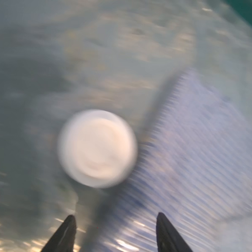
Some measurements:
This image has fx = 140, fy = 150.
how much to nudge the hand left or right for the round white valve at (x=97, y=148)
Report lengths in mm.
Left 15 mm.

How far forward, along the gripper's axis, is the round white valve at (x=97, y=148) from the tips of the jaws in mm?
Approx. 30 mm.

